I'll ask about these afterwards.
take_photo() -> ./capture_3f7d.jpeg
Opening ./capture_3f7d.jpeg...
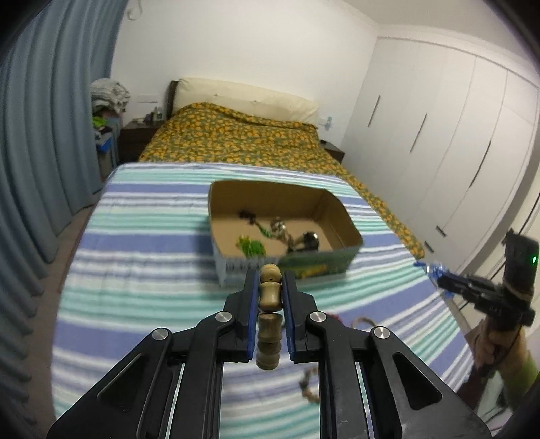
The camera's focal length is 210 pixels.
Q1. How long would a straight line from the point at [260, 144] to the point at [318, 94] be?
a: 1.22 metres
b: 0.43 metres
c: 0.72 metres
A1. a: 1.22 metres

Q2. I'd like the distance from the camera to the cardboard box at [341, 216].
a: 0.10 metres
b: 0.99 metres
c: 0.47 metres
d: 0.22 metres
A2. c: 0.47 metres

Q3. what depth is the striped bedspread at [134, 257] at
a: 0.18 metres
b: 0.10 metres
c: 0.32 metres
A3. c: 0.32 metres

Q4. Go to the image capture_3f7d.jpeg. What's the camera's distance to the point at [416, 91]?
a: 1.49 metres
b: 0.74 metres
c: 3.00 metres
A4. a: 1.49 metres

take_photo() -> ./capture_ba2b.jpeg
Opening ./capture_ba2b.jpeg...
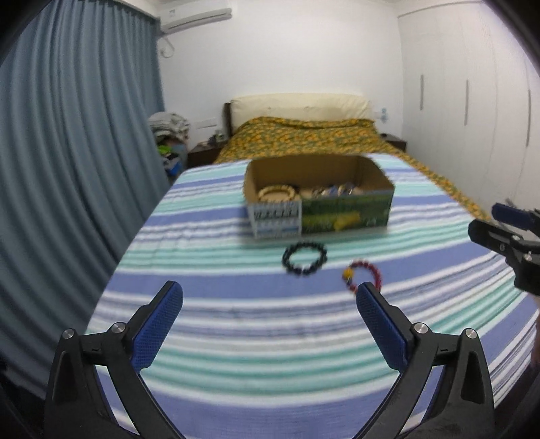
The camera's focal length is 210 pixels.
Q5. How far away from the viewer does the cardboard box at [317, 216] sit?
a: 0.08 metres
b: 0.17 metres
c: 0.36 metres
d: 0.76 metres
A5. c: 0.36 metres

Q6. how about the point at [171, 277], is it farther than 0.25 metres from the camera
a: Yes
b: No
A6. a: Yes

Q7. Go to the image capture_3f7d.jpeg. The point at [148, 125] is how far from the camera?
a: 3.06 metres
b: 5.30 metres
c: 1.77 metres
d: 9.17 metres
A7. c: 1.77 metres

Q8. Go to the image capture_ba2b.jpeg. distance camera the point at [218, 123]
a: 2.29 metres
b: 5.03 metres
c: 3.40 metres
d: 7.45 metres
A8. a: 2.29 metres

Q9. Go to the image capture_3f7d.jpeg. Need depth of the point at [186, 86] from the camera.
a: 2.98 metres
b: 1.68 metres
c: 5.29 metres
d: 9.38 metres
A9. b: 1.68 metres

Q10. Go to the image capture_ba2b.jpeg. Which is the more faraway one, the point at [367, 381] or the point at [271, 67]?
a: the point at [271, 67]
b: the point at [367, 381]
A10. a: the point at [271, 67]

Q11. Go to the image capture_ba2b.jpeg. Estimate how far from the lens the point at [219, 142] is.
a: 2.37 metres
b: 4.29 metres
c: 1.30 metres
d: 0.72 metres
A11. a: 2.37 metres

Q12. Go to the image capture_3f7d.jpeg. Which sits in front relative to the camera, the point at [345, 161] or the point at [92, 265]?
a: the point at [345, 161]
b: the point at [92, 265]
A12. b: the point at [92, 265]

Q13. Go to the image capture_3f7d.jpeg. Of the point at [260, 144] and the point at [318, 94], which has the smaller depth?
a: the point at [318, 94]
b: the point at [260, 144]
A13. b: the point at [260, 144]

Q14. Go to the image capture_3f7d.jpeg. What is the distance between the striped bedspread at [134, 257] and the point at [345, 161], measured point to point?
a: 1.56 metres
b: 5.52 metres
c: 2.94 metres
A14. c: 2.94 metres

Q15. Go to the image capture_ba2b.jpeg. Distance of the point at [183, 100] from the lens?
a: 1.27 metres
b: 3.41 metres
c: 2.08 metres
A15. c: 2.08 metres

